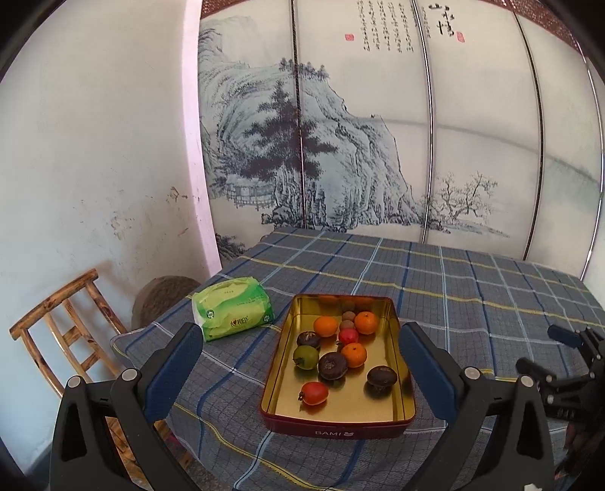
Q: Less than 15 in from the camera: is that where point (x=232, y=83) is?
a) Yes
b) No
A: b)
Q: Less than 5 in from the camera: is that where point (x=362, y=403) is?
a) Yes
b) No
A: b)
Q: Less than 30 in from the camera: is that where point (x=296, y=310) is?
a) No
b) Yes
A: b)
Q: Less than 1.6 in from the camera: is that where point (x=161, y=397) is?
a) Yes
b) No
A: b)
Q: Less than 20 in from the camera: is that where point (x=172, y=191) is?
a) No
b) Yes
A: a)
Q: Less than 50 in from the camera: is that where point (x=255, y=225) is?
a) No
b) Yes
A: b)
